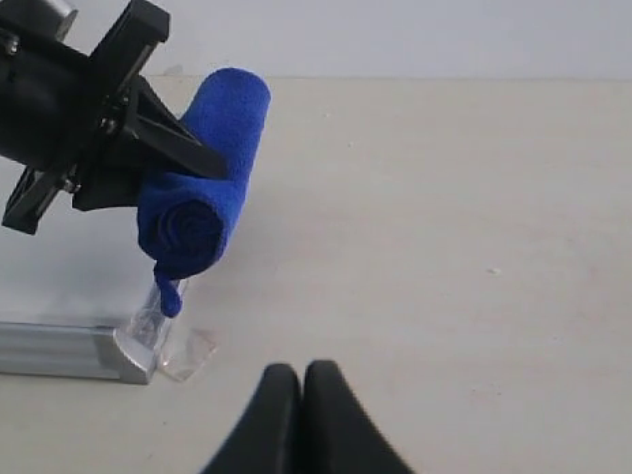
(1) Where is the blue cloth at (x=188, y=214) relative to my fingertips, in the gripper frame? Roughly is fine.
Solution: It's 5 centimetres to the left, 4 centimetres down and 21 centimetres forward in the gripper's frame.
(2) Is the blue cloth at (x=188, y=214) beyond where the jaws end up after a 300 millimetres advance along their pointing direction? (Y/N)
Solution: N
